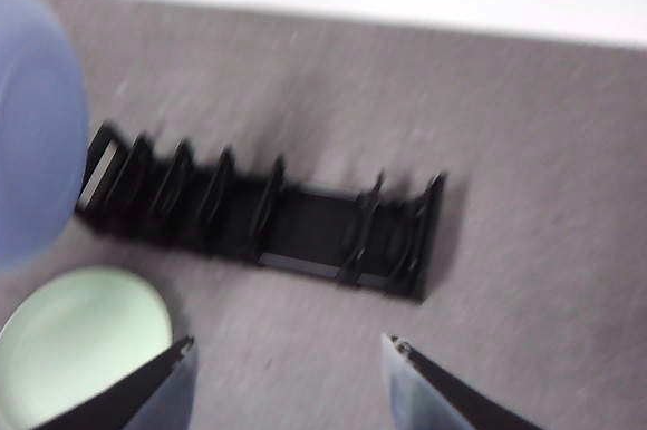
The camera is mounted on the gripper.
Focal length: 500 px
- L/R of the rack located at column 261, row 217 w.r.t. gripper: left
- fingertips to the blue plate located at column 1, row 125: left 19.5 cm / up 3.0 cm / forward 22.5 cm
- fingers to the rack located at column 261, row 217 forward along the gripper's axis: 42.9 cm
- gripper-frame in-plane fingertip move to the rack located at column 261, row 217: left 4.1 cm / down 9.7 cm
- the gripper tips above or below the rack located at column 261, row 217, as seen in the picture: below
